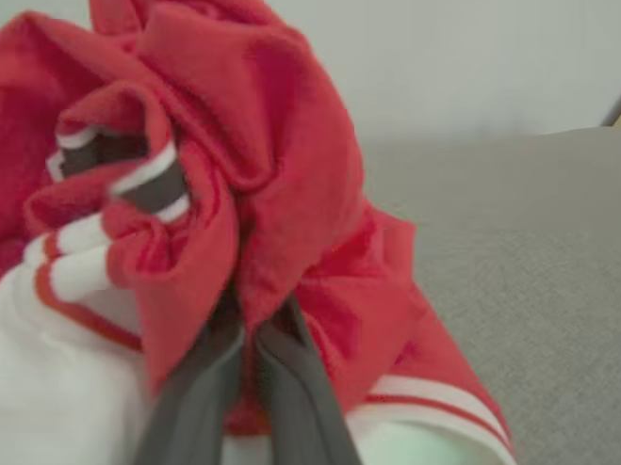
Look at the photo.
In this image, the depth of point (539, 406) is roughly 185mm.
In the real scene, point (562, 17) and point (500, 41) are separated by 102mm, point to point.
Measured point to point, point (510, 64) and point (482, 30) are 91mm apart.
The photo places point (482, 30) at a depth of 499mm.
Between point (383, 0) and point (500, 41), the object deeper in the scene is point (500, 41).
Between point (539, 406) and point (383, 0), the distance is 337mm.
